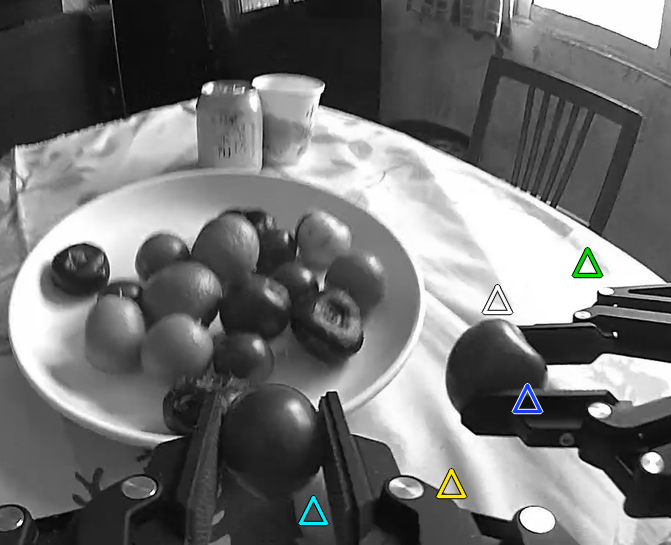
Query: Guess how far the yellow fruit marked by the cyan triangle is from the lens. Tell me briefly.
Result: Maybe 154 mm.
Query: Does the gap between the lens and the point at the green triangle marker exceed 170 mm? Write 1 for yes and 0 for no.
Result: 1
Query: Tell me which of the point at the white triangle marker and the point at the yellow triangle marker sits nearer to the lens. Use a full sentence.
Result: The point at the yellow triangle marker is closer to the camera.
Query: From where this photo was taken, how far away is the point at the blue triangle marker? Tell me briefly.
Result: Around 131 mm.
